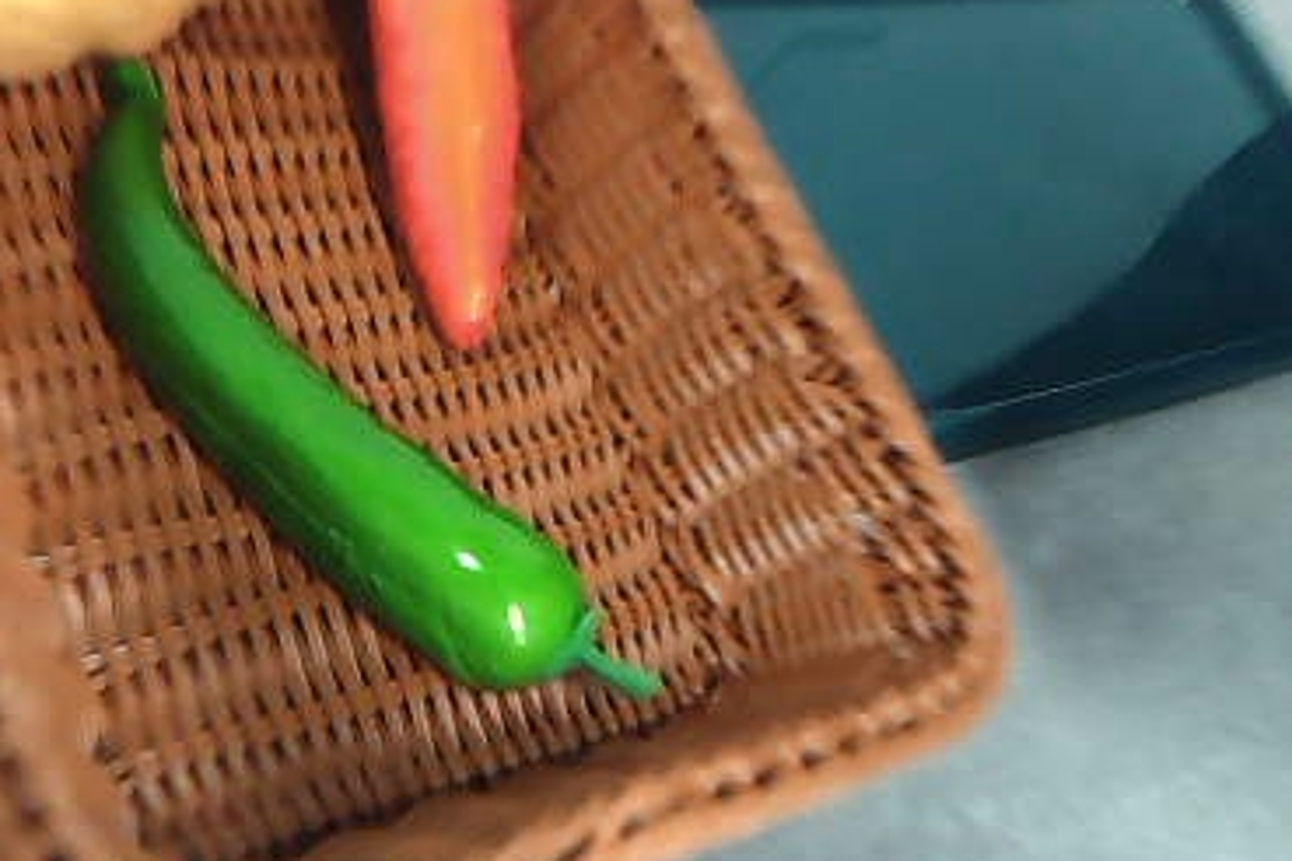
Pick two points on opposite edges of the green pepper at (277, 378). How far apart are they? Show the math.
Physical size ≈ 14.0 cm
Opposite edges: (87, 157), (539, 683)
Size in pixels = sqrt((539 - 87)^2 + (683 - 157)^2) = 694 px
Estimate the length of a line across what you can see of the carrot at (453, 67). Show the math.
Physical size ≈ 3.0 cm
Opposite edges: (375, 70), (515, 65)
Size in pixels = sqrt((515 - 375)^2 + (70 - 65)^2) = 140 px
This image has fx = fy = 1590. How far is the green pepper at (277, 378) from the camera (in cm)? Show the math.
Depth = focal length * physical size / size in pixels = 1590 * 14.0 / 694 = 32.1 cm
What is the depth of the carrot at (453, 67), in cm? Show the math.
Depth = focal length * physical size / size in pixels = 1590 * 3.0 / 140 = 34.1 cm
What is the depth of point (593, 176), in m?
0.37
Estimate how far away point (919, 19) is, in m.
0.50
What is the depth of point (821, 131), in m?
0.45
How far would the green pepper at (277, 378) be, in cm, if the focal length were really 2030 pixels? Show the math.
Depth = focal length * physical size / size in pixels = 2030 * 14.0 / 694 = 41.0 cm
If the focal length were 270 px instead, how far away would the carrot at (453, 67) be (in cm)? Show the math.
Depth = focal length * physical size / size in pixels = 270 * 3.0 / 140 = 5.8 cm
